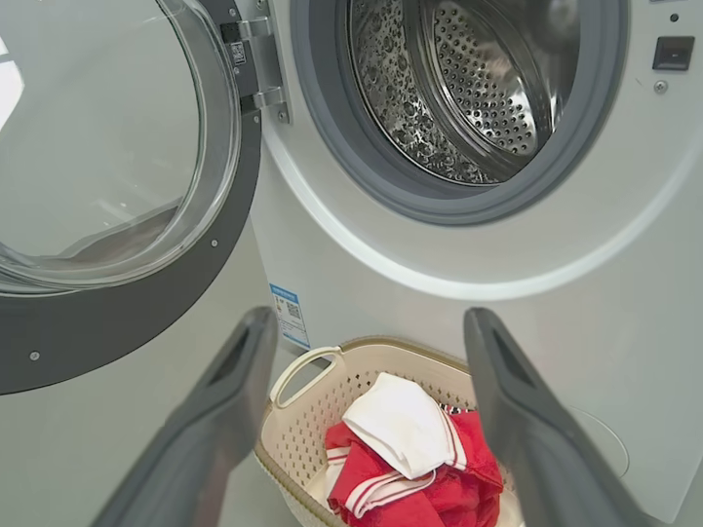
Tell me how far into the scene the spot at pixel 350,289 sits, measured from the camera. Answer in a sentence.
It's about 620 mm away.
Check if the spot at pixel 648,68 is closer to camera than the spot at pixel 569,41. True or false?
True.
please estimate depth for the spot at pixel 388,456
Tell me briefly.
Around 472 mm.
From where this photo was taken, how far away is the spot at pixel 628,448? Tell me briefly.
Roughly 472 mm from the viewpoint.
